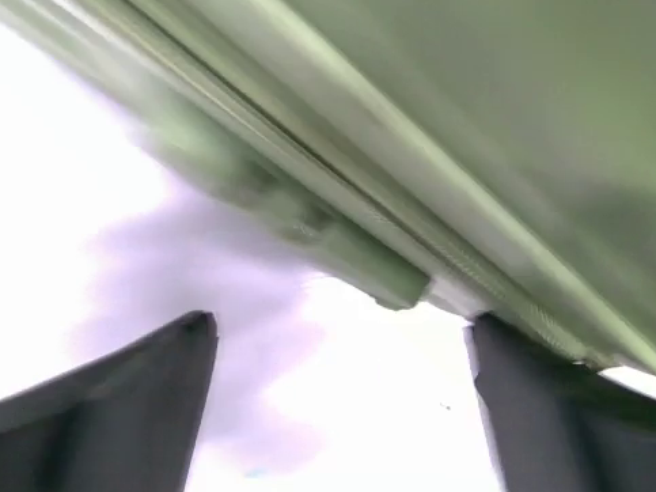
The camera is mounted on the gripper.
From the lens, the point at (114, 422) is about 100 mm away.
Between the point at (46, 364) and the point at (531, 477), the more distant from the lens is the point at (46, 364).
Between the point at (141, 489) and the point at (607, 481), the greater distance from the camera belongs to the point at (141, 489).
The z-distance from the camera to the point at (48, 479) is 79 mm.
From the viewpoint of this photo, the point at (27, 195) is 192 mm away.
